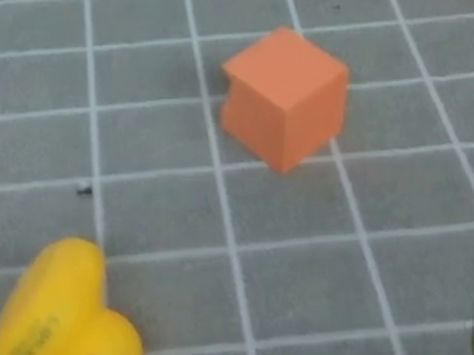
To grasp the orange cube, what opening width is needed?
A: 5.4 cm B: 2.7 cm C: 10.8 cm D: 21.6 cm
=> A
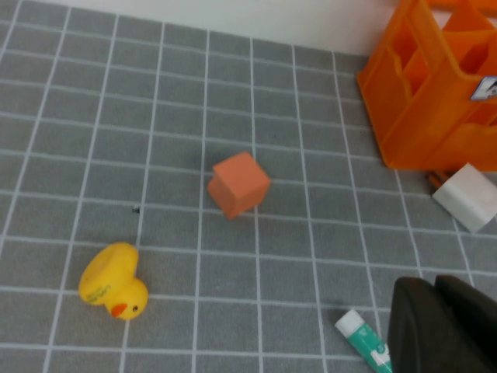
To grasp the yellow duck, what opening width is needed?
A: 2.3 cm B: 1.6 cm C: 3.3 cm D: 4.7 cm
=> D
